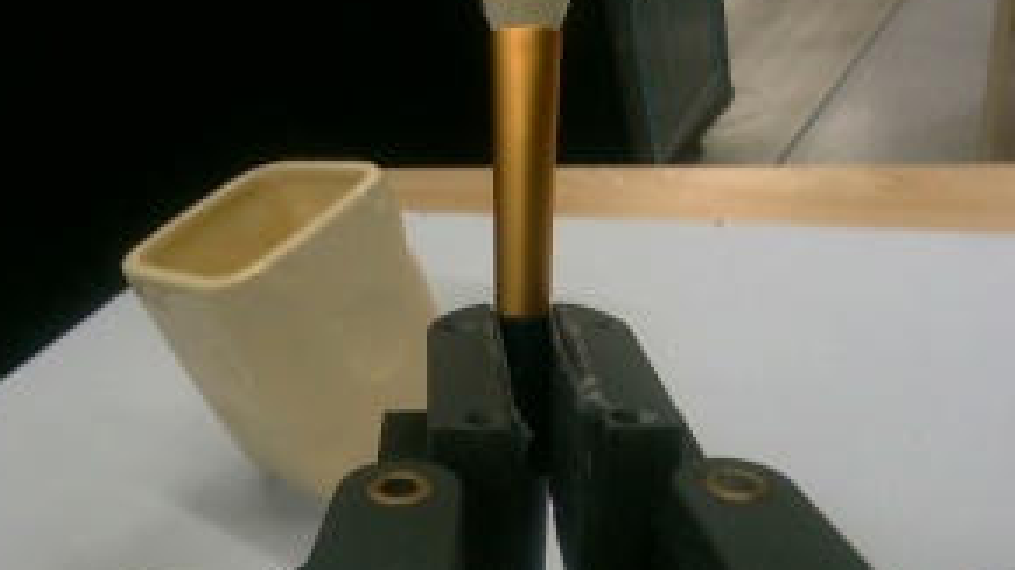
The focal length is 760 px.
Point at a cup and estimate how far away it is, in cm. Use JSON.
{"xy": [274, 281], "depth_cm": 24.2}
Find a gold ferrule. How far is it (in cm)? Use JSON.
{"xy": [523, 47], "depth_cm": 8.3}
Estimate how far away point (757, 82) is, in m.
2.30
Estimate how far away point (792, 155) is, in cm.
187.7
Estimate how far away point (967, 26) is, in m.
2.14
